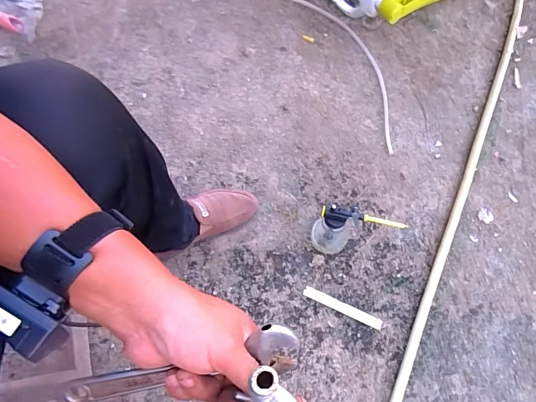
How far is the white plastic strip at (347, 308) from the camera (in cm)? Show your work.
Edge pixels: (303, 289), (382, 326)
True size ~ 18.5 cm
Size in pixels = sqrt((382 - 303)**2 + (326 - 289)**2) = 87 px
Focal length ~ 370 px
Depth = focal length * true size / size in pixels = 370 * 18.5 / 87 = 78.7 cm
